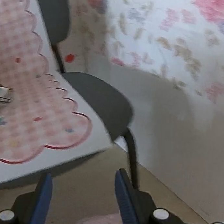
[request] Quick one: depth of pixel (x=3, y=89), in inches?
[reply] It's 18.0 in away.
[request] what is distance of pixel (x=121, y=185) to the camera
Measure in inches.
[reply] It's 4.0 in away.
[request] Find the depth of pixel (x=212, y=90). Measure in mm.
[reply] 469 mm, roughly.
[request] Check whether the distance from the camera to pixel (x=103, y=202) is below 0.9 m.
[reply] Yes.
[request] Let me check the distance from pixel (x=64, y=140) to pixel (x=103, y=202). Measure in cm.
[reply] It's about 49.8 cm.
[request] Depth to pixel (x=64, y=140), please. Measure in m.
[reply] Depth: 0.305 m.
